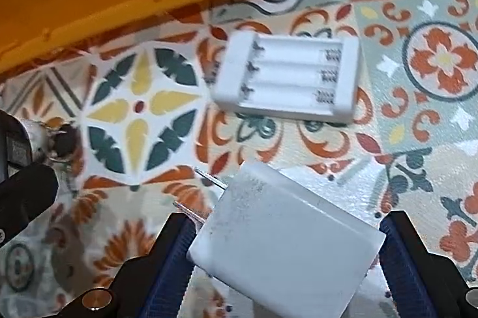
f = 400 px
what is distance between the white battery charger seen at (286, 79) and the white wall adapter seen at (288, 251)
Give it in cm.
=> Around 12.9 cm.
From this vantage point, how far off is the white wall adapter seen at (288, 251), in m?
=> Estimated at 0.104 m.
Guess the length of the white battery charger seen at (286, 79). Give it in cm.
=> Estimated 7.6 cm.
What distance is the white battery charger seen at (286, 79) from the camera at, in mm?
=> 219 mm from the camera.
